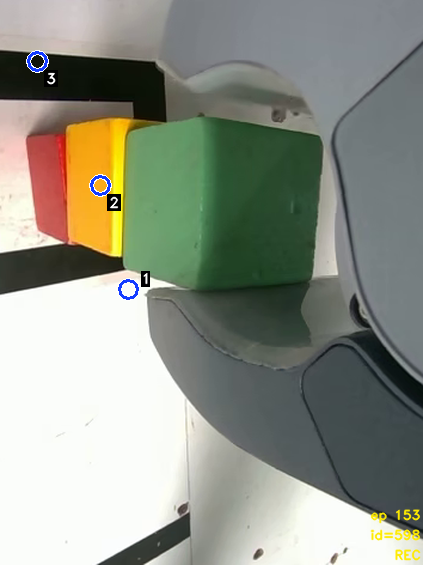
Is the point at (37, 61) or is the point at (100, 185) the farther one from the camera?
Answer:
the point at (37, 61)
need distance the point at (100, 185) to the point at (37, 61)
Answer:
8.5 cm
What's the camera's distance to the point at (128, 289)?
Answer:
23.8 cm
